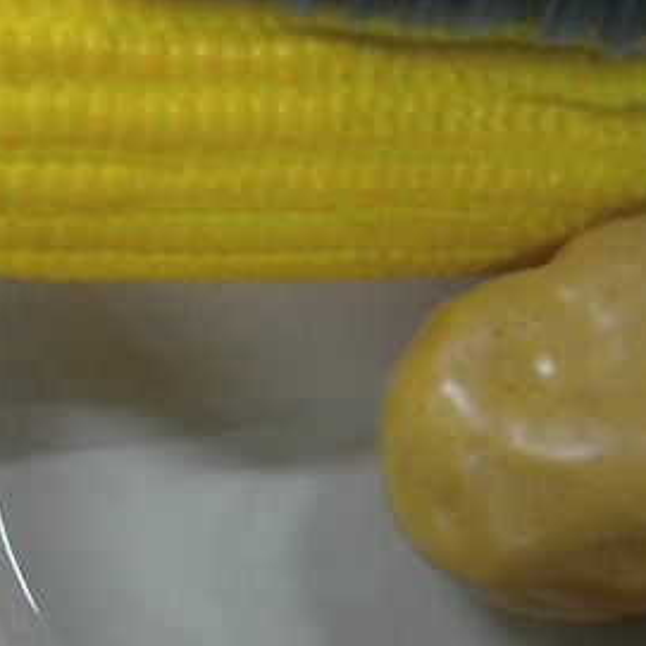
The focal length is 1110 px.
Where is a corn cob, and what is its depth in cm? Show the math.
Position in the image: (63, 122)
Endpoints: (309, 17), (309, 277)
Size in the image = 277 - 17 = 260 px
Real size ≈ 4.1 cm
Depth = focal length * real size / size in the image = 1110 * 4.1 / 260 = 17.5 cm
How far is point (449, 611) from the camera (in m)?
0.206
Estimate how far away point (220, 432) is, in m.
0.212
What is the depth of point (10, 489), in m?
0.209
